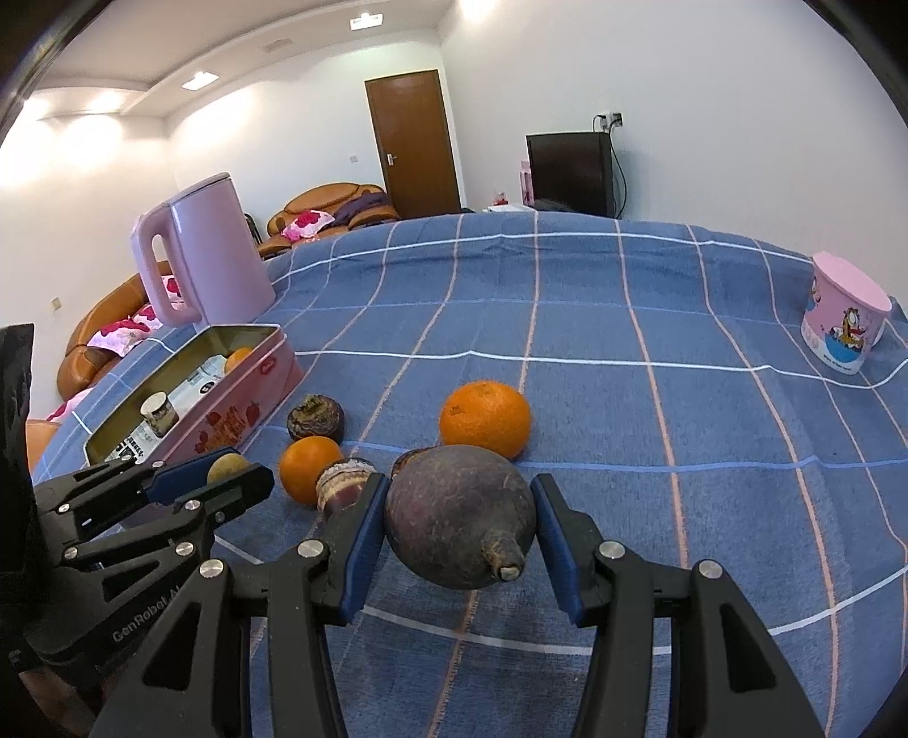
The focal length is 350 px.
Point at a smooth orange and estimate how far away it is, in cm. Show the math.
Location: (487, 413)
Edge pixels: (443, 406), (531, 426)
Size in pixels = sqrt((531 - 443)^2 + (426 - 406)^2) = 90 px
Actual size: about 4.4 cm
Depth = focal length * actual size / size in pixels = 350 * 4.4 / 90 = 17.1 cm
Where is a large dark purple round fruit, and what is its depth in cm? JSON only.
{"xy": [458, 508], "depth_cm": 9.0}
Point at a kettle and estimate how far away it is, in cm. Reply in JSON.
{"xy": [219, 270], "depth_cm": 35.3}
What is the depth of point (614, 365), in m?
0.22
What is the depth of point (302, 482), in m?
0.16
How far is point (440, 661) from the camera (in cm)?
10.3
